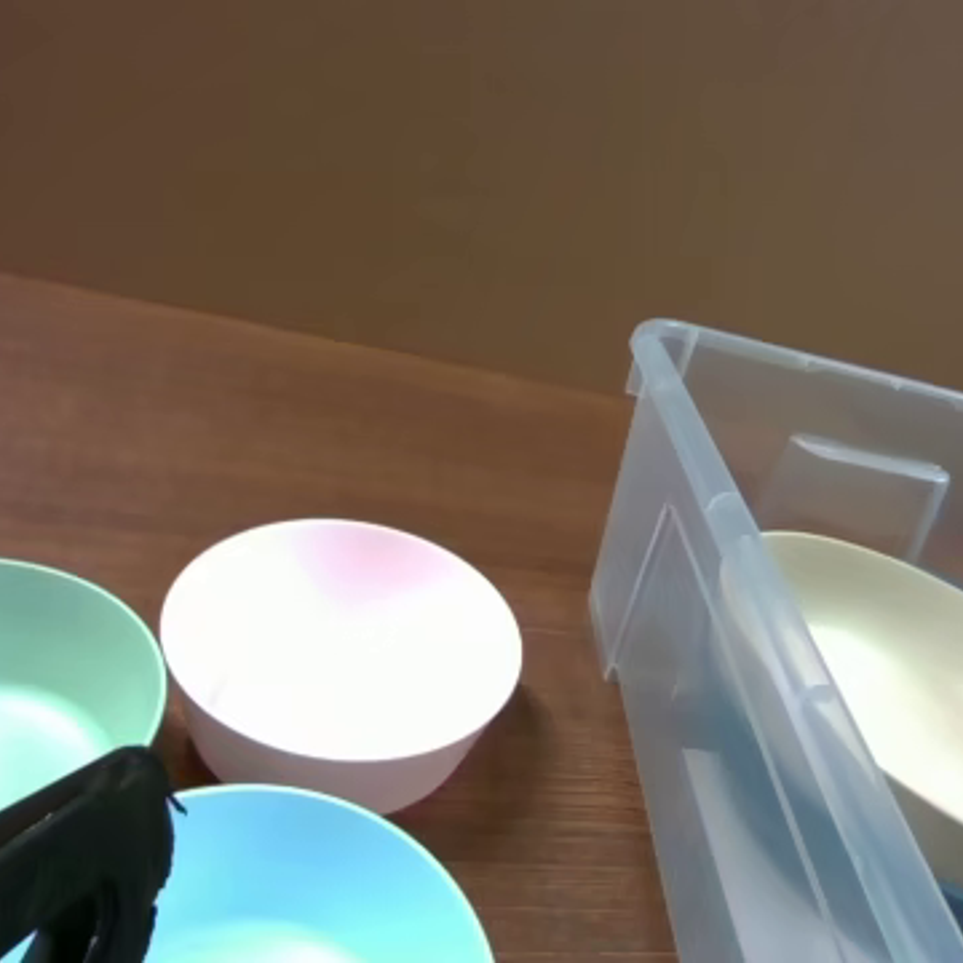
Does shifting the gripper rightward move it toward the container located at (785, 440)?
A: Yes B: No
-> A
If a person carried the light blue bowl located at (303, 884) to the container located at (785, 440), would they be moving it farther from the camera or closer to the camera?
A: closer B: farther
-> B
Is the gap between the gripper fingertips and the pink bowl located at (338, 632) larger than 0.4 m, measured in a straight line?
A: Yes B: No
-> B
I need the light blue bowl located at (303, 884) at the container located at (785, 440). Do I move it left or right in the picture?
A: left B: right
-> B
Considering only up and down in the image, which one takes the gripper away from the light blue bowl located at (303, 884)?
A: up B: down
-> A
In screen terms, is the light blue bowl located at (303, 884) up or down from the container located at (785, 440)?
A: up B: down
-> B
